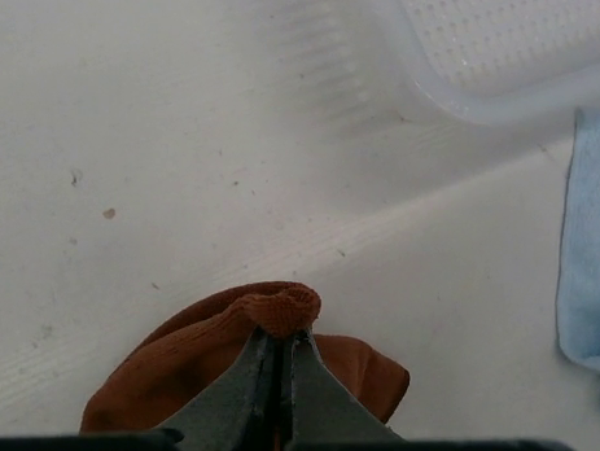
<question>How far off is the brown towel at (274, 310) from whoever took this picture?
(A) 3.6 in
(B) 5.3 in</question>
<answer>(B)</answer>
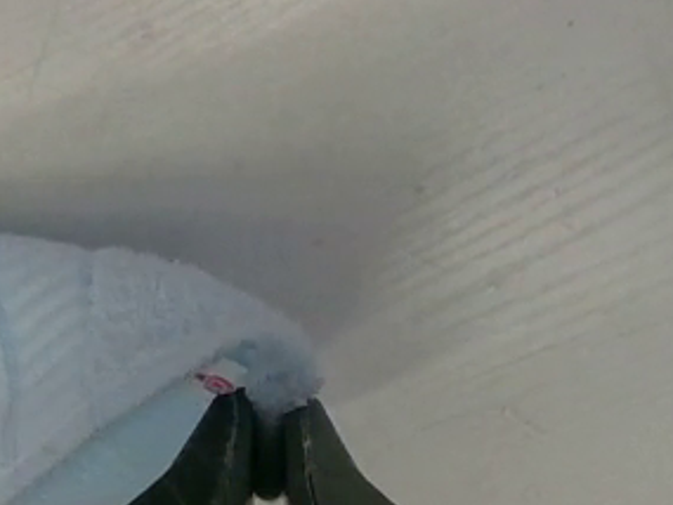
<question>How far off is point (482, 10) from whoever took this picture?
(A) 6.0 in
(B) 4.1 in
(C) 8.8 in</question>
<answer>(C)</answer>
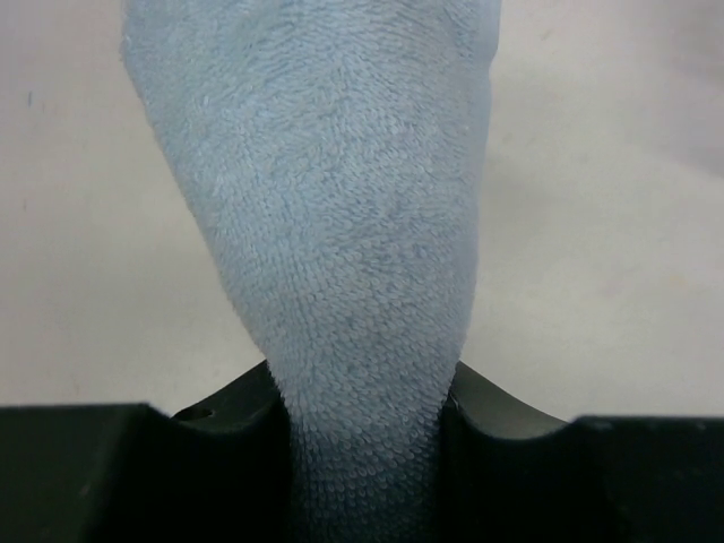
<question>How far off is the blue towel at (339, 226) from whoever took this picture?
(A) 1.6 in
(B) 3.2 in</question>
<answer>(B)</answer>
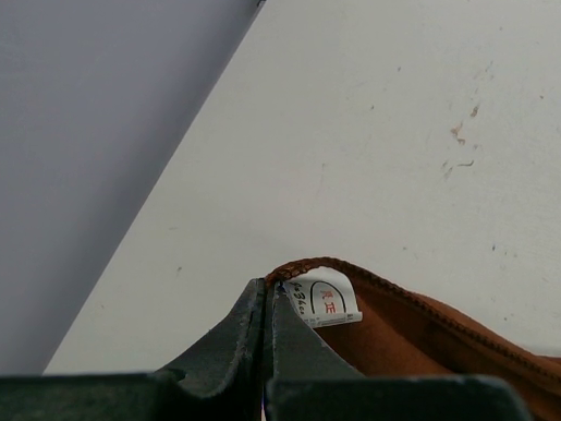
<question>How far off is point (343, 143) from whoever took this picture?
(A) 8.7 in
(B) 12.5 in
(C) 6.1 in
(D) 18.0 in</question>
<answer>(D)</answer>
